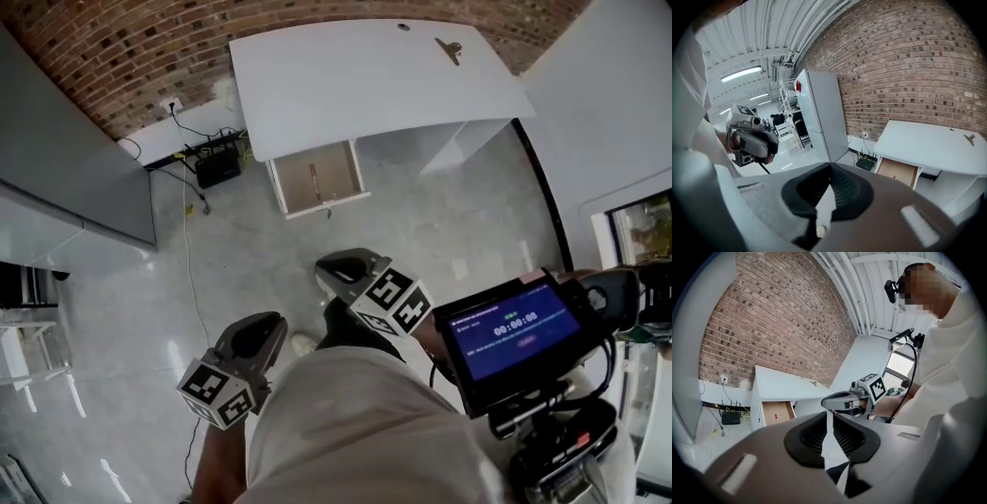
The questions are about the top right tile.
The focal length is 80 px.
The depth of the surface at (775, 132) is 3.75 meters.
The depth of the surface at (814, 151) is 1.85 meters.
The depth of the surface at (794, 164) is 1.53 meters.
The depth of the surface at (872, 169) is 1.01 meters.
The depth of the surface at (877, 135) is 1.03 meters.
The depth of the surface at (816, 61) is 1.41 meters.
